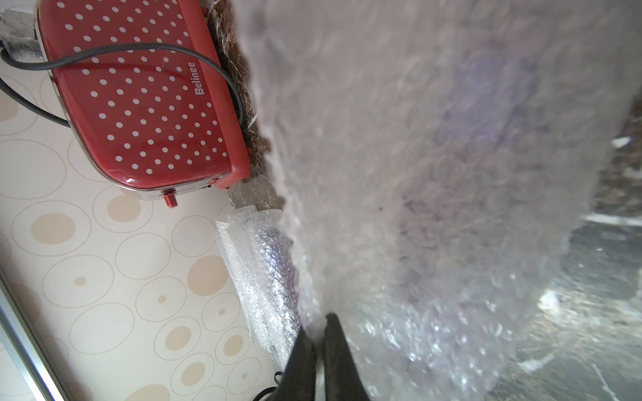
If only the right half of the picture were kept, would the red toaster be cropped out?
yes
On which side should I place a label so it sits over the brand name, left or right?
left
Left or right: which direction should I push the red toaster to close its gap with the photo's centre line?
right
